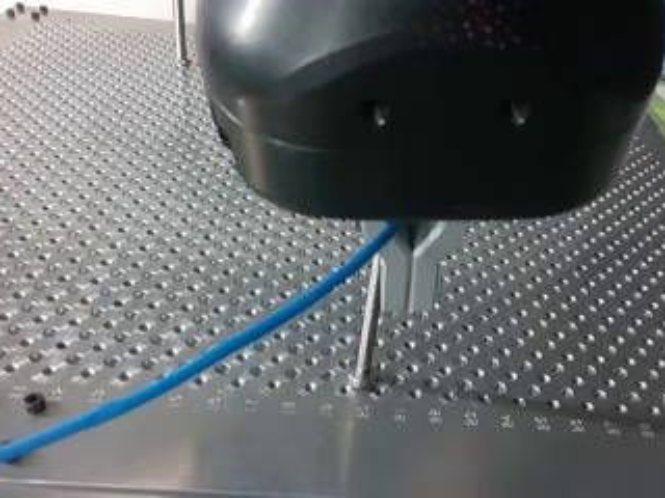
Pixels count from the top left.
How far away from the viewer does the thin post at (366, 333) sit? (in millimeters) Reply in plain English. -> The thin post at (366, 333) sits about 336 millimeters away.
How far off is the point at (393, 434) from whoever took this picture? (in millimeters) Reply in plain English. -> The camera is 328 millimeters from the point at (393, 434).
Given the point at (580, 256) and the point at (659, 326), return the one closer to the camera. Reply in plain English. -> The point at (659, 326), I think.
Give me the direct distance from the point at (659, 326) to the thin post at (366, 333). (in millimeters) Reply in plain English. -> I'd say 221 millimeters.
depth of the point at (258, 285)
(in millimeters) Reply in plain English. -> It's about 422 millimeters away.
distance camera the point at (154, 291)
(in millimeters) Reply in plain English. -> Maybe 408 millimeters.
the point at (88, 436) or the point at (647, 119) nearer to camera
Reply in plain English. -> Closer: the point at (88, 436)
